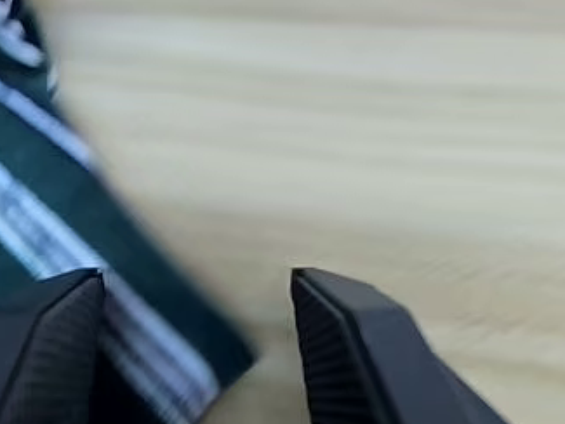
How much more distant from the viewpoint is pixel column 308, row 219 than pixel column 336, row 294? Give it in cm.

Approximately 2.3 cm

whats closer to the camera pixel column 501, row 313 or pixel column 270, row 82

Pixel column 501, row 313

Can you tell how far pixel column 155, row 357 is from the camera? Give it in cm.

Approximately 9.6 cm

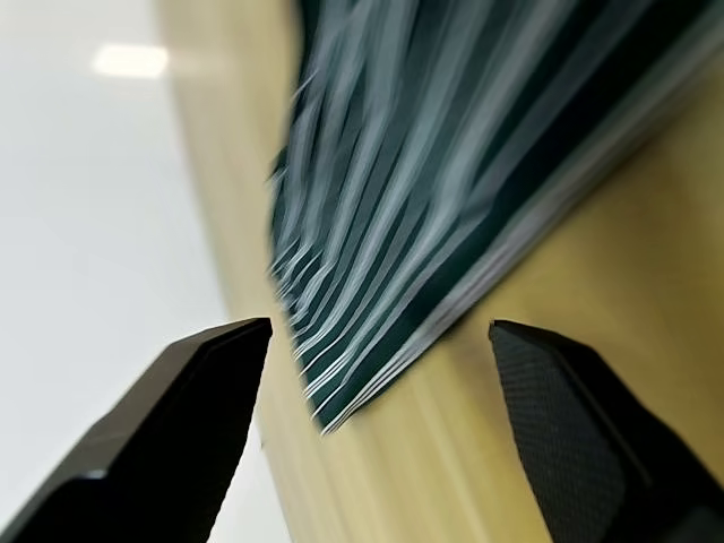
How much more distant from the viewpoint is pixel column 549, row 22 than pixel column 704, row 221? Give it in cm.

Approximately 2.1 cm

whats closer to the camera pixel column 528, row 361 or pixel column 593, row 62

Pixel column 528, row 361

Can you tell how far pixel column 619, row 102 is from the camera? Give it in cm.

Approximately 9.9 cm

